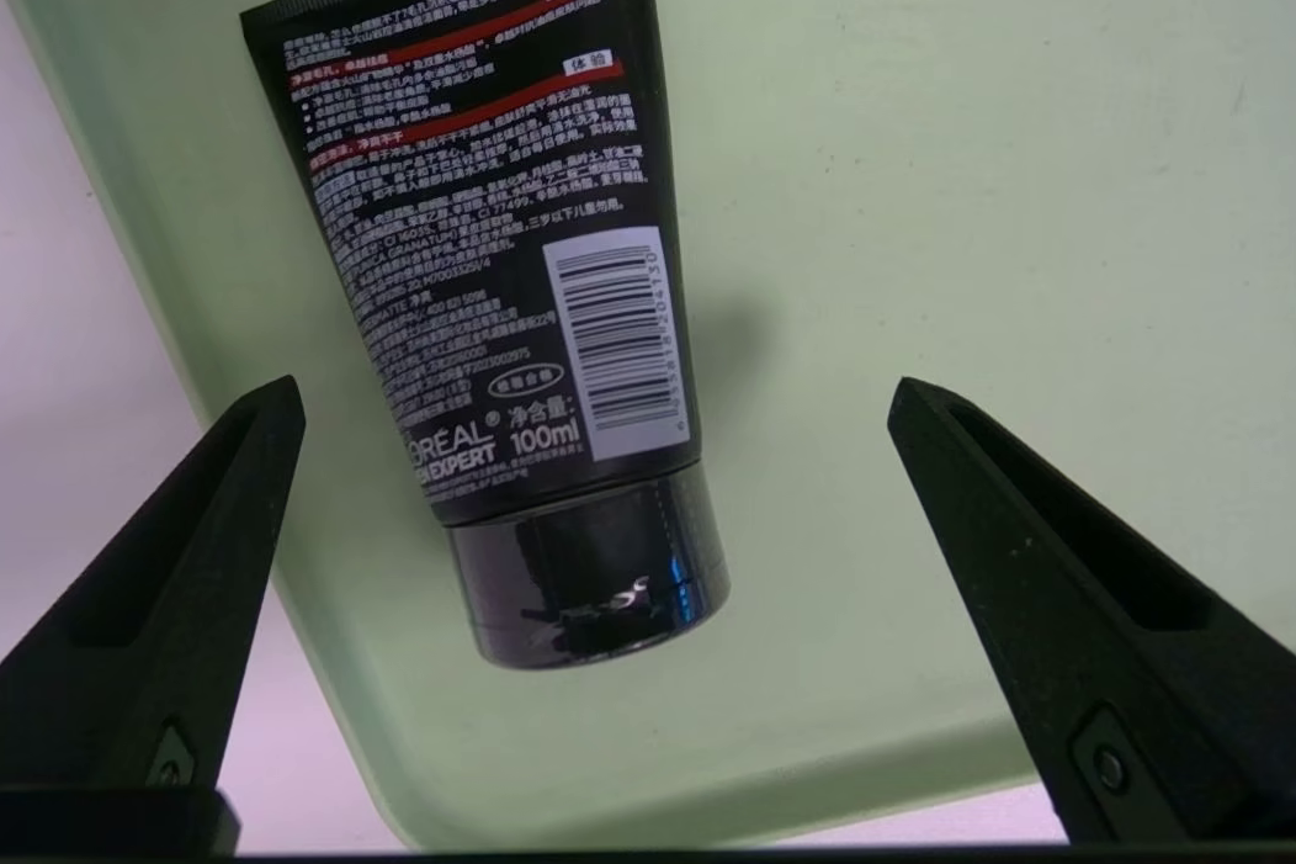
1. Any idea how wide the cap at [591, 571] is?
Probably around 26 millimeters.
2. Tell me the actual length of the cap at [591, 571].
My estimate is 44 millimeters.
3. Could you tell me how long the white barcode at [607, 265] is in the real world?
Around 36 millimeters long.
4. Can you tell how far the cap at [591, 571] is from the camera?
It's 126 millimeters away.
